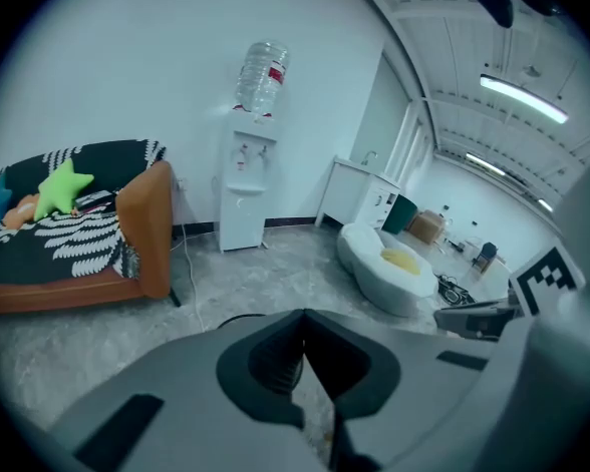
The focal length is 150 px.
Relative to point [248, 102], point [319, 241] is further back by 0.81 m.
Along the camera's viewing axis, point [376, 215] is 1.64 m out.
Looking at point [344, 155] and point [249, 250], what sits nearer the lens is point [249, 250].
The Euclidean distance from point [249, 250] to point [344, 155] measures 1.36 m.
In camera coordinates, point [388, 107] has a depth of 1.61 m.
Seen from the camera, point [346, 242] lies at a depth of 1.02 m.
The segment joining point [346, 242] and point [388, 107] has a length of 2.31 m.
